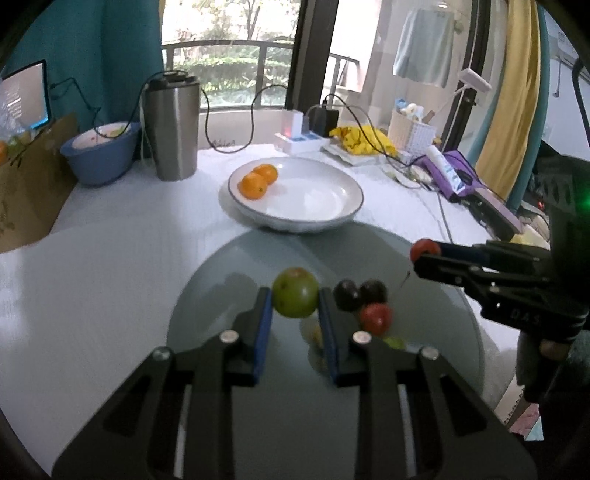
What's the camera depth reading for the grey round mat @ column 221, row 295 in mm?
Maybe 186 millimetres.
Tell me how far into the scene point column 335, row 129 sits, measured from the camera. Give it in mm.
About 437 millimetres from the camera.
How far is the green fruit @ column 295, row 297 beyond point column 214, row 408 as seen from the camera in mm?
Around 67 millimetres, I think.
